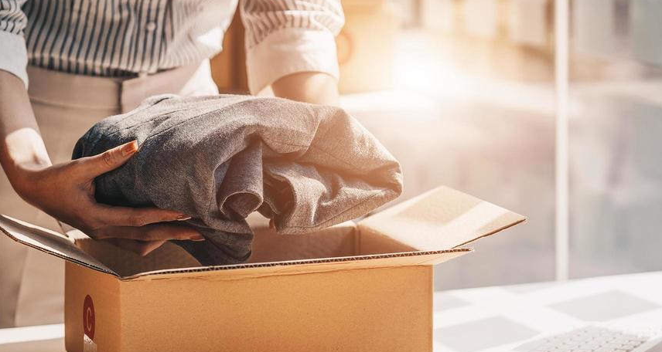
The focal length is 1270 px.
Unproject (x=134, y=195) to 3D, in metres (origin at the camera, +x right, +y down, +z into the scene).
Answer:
(-0.17, 0.02, 1.10)

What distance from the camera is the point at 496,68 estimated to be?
3295 mm

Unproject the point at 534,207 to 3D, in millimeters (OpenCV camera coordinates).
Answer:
(562, 88, 3595)

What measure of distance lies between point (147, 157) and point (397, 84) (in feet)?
5.22

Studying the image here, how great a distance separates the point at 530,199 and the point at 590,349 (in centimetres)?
231

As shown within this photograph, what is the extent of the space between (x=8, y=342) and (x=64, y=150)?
1.27 feet

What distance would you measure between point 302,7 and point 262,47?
74 millimetres

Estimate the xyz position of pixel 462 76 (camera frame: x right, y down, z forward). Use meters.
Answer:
(0.33, -0.26, 3.31)

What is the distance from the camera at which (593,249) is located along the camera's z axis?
3.64 metres

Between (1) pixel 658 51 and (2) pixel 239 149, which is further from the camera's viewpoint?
(1) pixel 658 51

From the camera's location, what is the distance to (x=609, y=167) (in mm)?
4952

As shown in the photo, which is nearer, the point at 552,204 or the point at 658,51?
the point at 658,51

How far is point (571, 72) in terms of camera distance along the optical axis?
4.50 m

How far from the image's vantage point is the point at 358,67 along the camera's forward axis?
257 cm

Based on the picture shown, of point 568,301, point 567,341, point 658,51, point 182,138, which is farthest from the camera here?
point 658,51

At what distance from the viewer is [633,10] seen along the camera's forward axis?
307cm

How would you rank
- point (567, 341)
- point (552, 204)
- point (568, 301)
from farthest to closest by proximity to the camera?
point (552, 204) → point (568, 301) → point (567, 341)

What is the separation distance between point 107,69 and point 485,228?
646 mm

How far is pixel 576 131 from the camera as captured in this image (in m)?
4.80

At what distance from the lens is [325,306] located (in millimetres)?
1166

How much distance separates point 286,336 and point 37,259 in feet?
2.00

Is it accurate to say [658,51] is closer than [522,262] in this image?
Yes

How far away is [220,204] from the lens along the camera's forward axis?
1.08 metres
